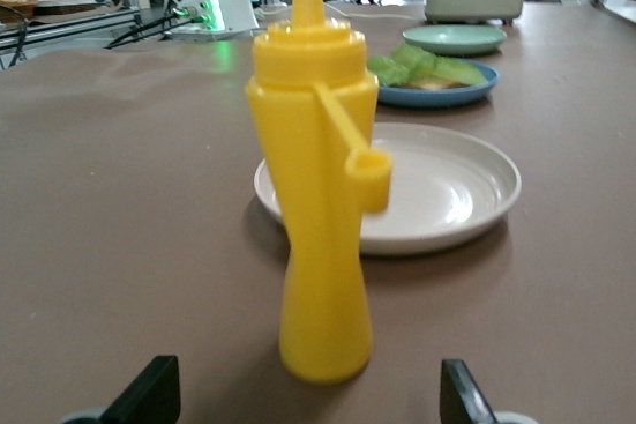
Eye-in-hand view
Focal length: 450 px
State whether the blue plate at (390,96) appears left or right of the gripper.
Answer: Right
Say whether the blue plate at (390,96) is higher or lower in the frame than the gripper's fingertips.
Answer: Higher
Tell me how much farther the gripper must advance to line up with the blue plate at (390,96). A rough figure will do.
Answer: 40 centimetres
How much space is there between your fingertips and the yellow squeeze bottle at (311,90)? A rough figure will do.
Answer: 10 centimetres
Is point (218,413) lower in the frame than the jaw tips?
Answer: Yes
